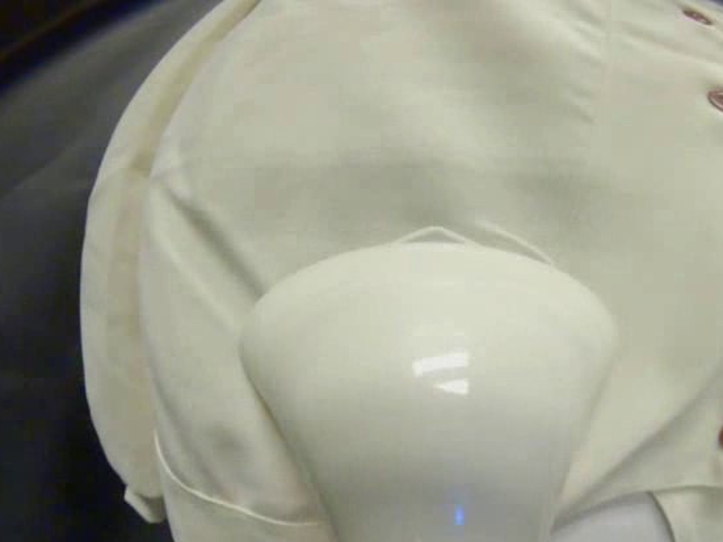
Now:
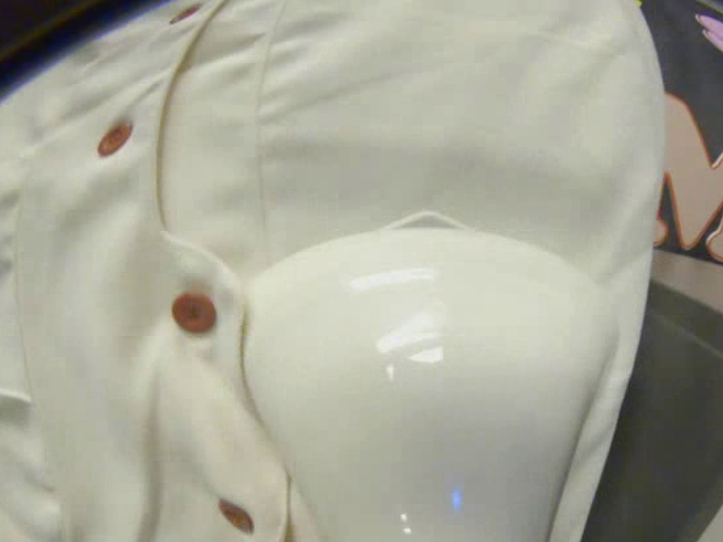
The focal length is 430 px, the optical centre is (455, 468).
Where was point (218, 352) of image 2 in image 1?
out of view
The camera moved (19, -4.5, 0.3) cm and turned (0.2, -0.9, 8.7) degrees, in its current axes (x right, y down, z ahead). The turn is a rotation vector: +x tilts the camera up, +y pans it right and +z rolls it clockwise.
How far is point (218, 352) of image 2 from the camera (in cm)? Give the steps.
In image 1: out of view, so can't triangulate
Depth by eye ~ 11.3 cm
